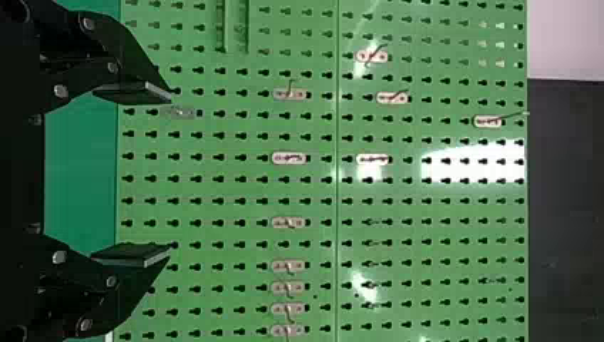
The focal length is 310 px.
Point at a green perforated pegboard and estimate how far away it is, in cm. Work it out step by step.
Location: (403, 194)
Opposite edges: (118, 170), (524, 170)
Span in pixels = 524 - 118 = 406 px
True span ≈ 96.7 cm
Depth = focal length * true span / span in pixels = 310 * 96.7 / 406 = 73.8 cm
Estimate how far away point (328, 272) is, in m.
0.71
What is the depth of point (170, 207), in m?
0.68
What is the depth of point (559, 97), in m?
1.54
